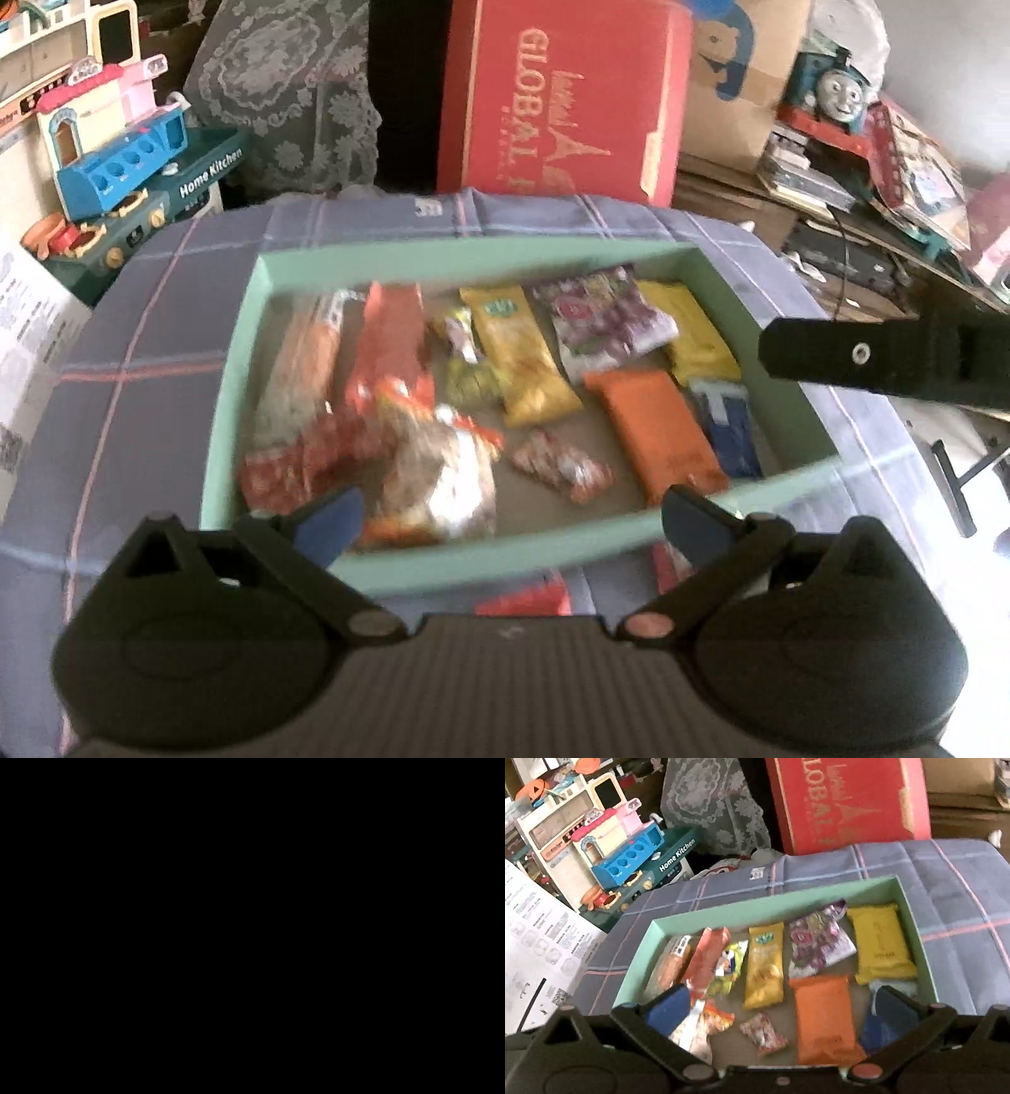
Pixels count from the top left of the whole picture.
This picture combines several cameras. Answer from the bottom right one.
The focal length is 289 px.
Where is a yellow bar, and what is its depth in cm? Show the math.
Pixel: (765, 968)
Edges: (747, 966), (783, 966)
Apparent span = 783 − 747 = 36 px
Physical span ≈ 4.7 cm
Distance from the camera = focal length × physical span / apparent span = 289 × 4.7 / 36 = 37.7 cm
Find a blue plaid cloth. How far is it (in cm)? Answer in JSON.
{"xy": [984, 903], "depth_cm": 33.7}
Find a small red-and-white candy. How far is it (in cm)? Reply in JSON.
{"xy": [763, 1032], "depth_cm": 29.2}
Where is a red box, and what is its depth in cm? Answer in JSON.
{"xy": [845, 771], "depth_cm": 53.4}
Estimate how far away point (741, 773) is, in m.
0.87
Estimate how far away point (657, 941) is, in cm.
43.7
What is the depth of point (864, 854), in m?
0.50
